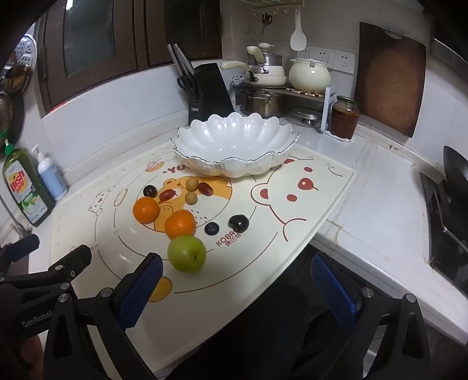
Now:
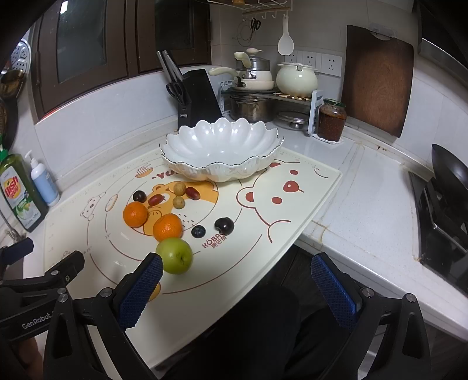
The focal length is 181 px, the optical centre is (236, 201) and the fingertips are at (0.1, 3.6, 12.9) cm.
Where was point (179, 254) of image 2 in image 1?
[193, 252]
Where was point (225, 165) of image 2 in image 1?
[240, 160]
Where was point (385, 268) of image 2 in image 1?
[397, 270]
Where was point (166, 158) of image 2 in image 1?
[178, 153]
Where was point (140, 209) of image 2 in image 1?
[151, 204]
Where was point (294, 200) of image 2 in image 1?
[309, 198]
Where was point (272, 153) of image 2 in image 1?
[287, 149]
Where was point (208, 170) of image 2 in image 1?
[222, 165]
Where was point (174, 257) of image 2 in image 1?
[187, 255]
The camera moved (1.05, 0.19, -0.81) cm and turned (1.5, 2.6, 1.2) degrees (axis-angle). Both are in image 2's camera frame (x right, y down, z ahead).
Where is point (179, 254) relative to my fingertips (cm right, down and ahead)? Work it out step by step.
In image 1: (193, 252)
Lens distortion: small
Corrected for the turn = (193, 252) rotated by (-1.5, -2.6, -1.2) degrees = (185, 259)
Parallax in x = 185 - 179 = 6 px, too small to triangulate
Estimated depth ≈ 20.4 cm
Right of the camera ≈ -6.9 cm
Down from the camera ≈ 6.5 cm
Offset = (right, down, depth) - fingertips = (-6.9, 6.5, 20.4) - (0.1, 3.6, 12.9) = (-7.0, 2.9, 7.5) cm
Is that point where the fingertips would close? no
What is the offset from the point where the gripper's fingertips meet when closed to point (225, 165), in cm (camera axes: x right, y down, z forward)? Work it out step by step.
In image 1: (240, 160)
Lens distortion: small
Corrected for the turn = (240, 160) rotated by (-1.5, -2.6, -1.2) degrees = (231, 165)
Parallax in x = 231 - 225 = 6 px, too small to triangulate
Estimated depth ≈ 29.4 cm
Right of the camera = (x - centre x) · depth / focal length = (225 - 236) · 29.4 / 181 = -1.8 cm
Down from the camera = (y - centre y) · depth / focal length = (165 - 201) · 29.4 / 181 = -5.8 cm
Offset = (right, down, depth) - fingertips = (-1.8, -5.8, 29.4) - (0.1, 3.6, 12.9) = (-1.9, -9.4, 16.5) cm
Is that point where the fingertips would close? no
